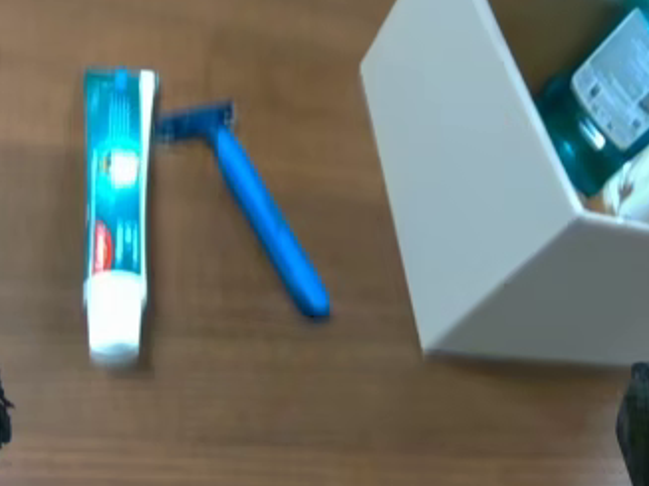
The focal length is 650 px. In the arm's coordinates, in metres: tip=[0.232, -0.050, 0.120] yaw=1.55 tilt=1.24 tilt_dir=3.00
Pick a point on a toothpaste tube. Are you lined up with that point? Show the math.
Toothpaste tube: at (118, 88)
Where the gripper would land, going straight down: below the picture
Gap right in the picture: about -0.052 m
Gap up in the picture: about 0.184 m
Picture right, in the arm's axes = (cos(yaw), sin(yaw)) = (cos(1.55), sin(1.55)) = (0.021, 1.000)
Picture up, in the arm's axes = (-sin(yaw), cos(yaw)) = (-1.000, 0.021)
Move = gap right * picture right + gap up * picture up = -0.052 * (0.021, 1.000) + 0.184 * (-1.000, 0.021) = (-0.185, -0.048) m
New position = tip + move = (0.232, -0.050) + (-0.185, -0.048) = (0.047, -0.098) m
Distance to move = sqrt((-0.185)^2 + (-0.048)^2) = 0.191 m
Lined up (within 0.02 m)? 0.191 >= 0.02, so no
